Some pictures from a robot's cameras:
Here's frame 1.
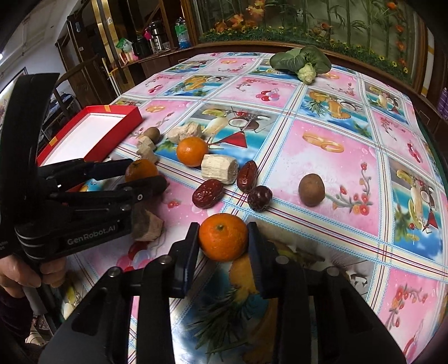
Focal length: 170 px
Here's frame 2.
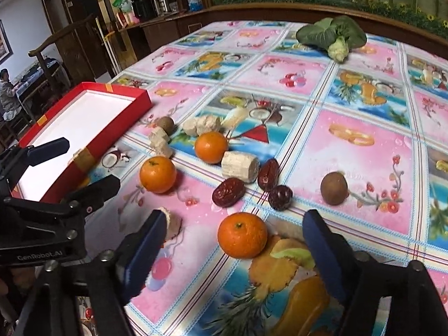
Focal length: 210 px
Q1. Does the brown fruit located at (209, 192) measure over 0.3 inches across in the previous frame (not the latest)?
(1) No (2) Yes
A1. (2)

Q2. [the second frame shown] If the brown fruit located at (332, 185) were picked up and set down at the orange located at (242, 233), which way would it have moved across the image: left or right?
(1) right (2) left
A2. (2)

